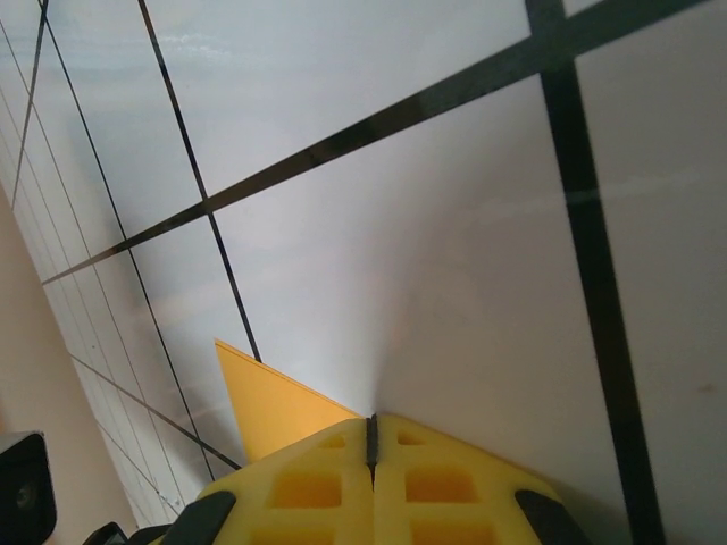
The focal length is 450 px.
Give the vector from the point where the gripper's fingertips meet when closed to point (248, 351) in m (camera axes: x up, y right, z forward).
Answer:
(0.012, -0.037, 0.042)

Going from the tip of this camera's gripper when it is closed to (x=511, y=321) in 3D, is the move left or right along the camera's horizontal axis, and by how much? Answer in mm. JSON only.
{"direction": "right", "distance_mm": 19}

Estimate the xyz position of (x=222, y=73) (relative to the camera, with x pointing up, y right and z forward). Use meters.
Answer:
(0.045, -0.031, 0.098)

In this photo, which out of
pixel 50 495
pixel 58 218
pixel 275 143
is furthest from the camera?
pixel 58 218

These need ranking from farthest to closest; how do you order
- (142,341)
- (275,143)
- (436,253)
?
(142,341) > (275,143) > (436,253)

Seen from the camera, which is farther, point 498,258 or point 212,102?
point 212,102

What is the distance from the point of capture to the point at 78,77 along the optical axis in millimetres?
177

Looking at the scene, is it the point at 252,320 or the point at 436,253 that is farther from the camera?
the point at 252,320

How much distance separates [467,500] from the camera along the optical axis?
0.07 m

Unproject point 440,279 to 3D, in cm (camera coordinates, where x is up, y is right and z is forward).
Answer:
(0.0, 1.2, 7.0)

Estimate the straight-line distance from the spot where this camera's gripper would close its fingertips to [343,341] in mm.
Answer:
22

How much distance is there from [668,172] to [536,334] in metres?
0.03

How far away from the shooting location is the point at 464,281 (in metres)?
0.07

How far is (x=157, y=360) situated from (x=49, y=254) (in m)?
0.29

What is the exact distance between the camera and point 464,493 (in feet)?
0.23

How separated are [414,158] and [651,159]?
3.1 cm

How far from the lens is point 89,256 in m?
0.28

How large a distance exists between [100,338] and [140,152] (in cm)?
25.5

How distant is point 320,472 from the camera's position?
0.07 meters

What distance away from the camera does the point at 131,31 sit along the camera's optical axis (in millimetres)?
126

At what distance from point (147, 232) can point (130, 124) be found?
4.2cm

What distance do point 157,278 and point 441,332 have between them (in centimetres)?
14.7

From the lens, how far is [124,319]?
260mm

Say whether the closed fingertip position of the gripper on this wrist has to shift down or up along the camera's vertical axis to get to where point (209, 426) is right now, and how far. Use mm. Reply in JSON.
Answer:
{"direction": "down", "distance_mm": 31}

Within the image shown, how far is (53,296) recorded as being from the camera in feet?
1.75

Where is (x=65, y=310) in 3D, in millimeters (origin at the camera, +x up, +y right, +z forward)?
(-36, -322, 481)

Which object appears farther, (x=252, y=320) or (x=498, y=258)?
(x=252, y=320)
